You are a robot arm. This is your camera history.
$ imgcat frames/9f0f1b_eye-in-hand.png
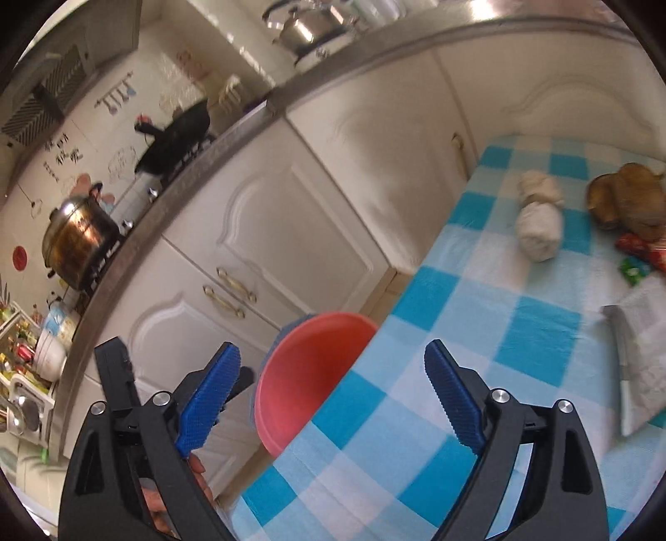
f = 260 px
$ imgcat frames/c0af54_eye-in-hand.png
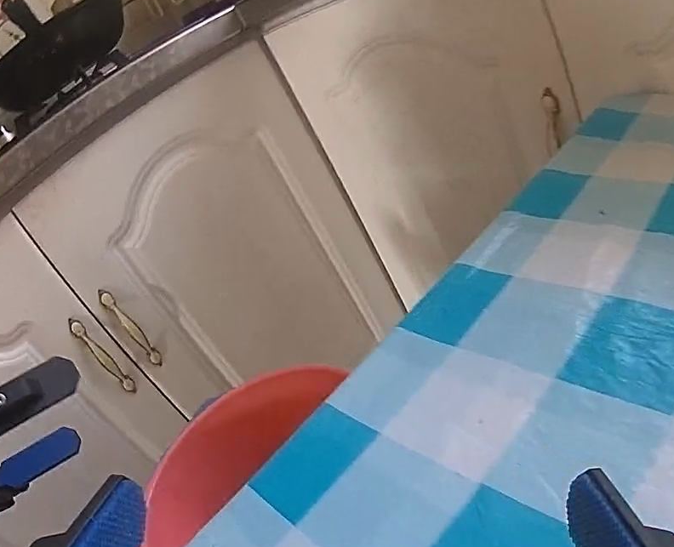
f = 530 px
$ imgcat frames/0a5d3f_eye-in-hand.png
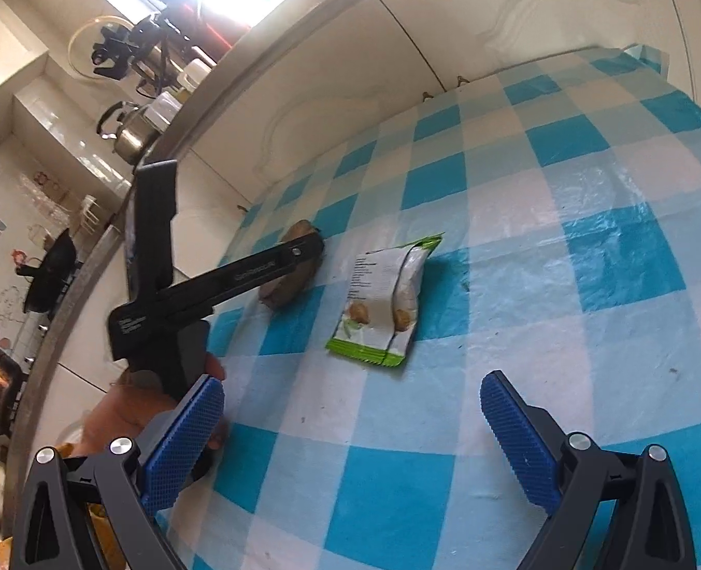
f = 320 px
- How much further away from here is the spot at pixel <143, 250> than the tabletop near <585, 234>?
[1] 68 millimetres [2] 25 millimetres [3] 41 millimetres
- [2]
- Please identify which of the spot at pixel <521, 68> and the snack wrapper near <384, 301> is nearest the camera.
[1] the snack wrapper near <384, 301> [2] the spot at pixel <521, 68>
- [1]
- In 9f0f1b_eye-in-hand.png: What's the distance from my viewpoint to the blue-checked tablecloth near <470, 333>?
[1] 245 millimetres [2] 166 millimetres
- [2]
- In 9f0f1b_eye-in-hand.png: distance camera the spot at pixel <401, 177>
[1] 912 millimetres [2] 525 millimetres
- [2]
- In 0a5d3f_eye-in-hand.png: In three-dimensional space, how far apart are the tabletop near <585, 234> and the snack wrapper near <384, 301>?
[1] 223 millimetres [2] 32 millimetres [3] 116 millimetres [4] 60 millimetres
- [3]
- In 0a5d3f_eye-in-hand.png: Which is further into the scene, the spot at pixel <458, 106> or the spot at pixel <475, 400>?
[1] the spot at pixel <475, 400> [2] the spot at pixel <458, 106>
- [2]
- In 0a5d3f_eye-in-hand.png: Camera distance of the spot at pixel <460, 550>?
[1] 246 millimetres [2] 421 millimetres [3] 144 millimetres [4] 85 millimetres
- [4]
